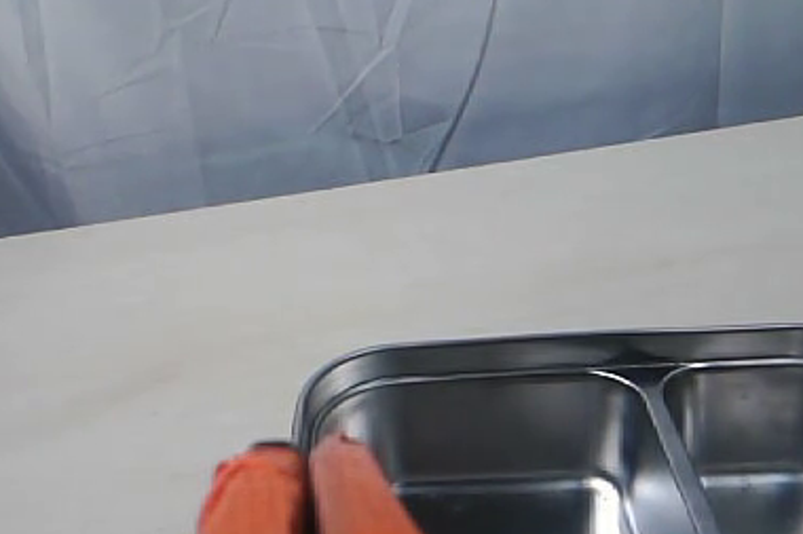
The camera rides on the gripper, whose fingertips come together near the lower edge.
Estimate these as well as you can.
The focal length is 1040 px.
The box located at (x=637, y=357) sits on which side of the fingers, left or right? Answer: right
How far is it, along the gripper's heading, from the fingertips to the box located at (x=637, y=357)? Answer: 0.261 meters
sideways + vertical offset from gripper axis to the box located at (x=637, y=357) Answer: 0.130 meters right, then 0.110 meters down
